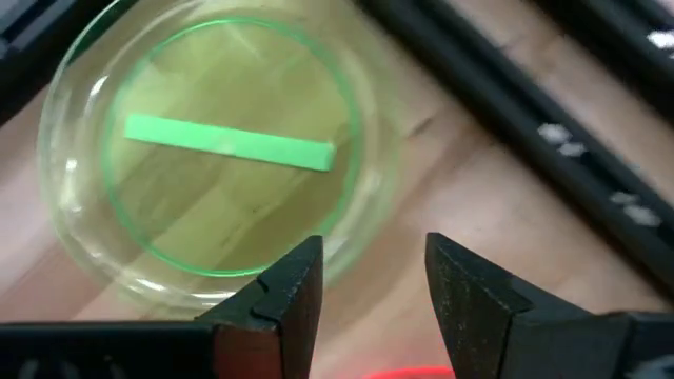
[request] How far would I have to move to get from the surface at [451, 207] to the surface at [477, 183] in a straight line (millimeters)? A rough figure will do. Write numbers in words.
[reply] sixteen millimetres
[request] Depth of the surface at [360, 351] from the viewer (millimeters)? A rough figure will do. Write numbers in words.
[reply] one hundred fifty-four millimetres
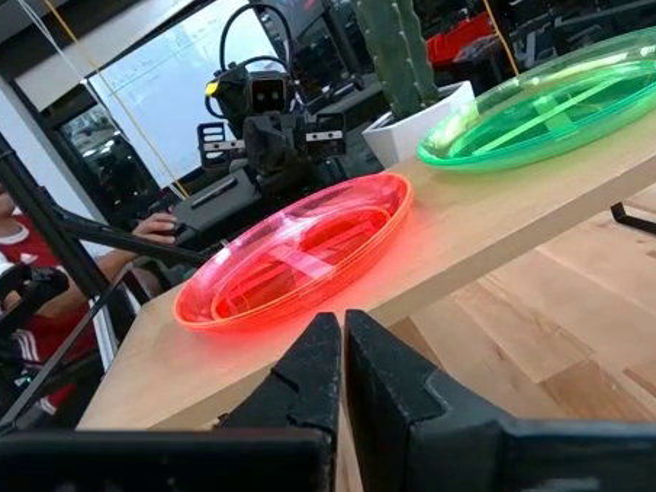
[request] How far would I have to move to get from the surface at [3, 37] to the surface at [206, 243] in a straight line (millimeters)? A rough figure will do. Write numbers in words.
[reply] three thousand one hundred twenty-nine millimetres
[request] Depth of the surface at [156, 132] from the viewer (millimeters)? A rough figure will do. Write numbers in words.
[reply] three thousand two hundred thirty-two millimetres
